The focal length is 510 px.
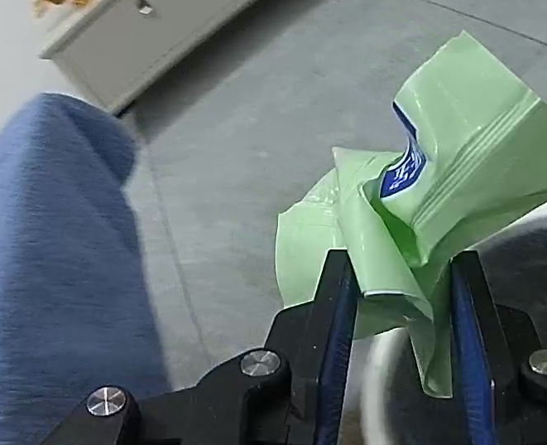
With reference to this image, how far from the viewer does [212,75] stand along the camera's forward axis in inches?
60.00

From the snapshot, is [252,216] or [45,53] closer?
[252,216]

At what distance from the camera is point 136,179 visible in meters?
1.40

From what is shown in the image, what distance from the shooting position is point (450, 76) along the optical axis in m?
0.08

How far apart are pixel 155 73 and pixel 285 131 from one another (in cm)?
58.7

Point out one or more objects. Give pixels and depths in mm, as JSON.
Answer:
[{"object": "crumpled green wrapper", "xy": [458, 166], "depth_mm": 85}]

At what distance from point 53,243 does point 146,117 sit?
1.38m

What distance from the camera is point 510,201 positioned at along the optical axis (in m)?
0.09

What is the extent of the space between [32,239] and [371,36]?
102.6cm

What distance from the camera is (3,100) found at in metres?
1.64

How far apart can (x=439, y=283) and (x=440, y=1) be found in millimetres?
1150

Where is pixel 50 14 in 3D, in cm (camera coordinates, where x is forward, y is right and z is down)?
(152.6, -80.4, -65.2)

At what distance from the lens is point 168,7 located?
4.502ft

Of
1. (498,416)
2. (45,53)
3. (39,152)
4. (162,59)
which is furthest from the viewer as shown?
(162,59)

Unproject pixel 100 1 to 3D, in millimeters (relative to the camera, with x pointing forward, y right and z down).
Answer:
(1305, -526, -593)

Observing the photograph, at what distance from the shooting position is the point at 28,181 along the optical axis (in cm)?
35.8

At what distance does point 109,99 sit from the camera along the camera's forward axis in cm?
146.6

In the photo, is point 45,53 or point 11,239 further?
point 45,53
